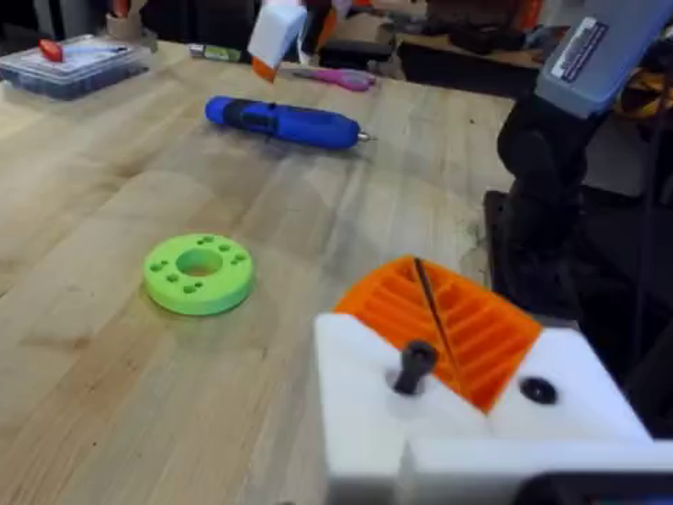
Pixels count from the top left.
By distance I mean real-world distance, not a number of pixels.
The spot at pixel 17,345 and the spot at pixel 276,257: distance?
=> Around 21.7 centimeters, point to point.
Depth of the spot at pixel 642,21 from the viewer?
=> About 36.7 centimeters.
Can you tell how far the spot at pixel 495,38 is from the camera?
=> The camera is 167.0 centimeters from the spot at pixel 495,38.
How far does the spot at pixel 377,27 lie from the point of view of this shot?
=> 154.1 centimeters.
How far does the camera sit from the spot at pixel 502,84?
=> About 163.7 centimeters from the camera.
